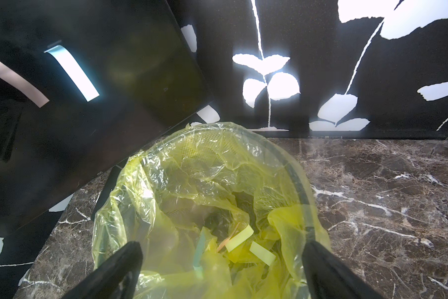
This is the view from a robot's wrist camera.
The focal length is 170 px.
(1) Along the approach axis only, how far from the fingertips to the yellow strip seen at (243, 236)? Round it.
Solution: 18 cm.
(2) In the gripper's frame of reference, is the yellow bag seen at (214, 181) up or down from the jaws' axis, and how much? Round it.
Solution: 11 cm down.
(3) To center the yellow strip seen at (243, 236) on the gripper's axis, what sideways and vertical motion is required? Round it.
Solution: 5 cm to the right, 22 cm down.
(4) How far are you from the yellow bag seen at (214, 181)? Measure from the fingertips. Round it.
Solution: 24 cm.
